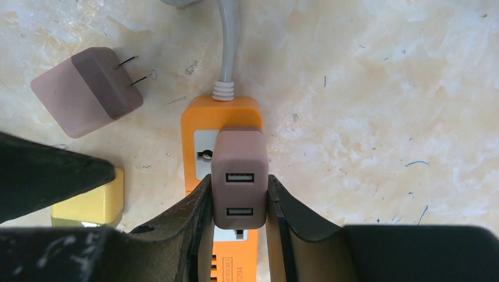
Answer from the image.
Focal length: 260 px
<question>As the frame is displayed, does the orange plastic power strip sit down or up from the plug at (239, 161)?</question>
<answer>Up.</answer>
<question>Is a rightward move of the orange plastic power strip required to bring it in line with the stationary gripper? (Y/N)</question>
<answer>Y.</answer>
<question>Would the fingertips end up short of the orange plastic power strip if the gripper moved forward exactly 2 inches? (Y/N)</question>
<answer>N.</answer>
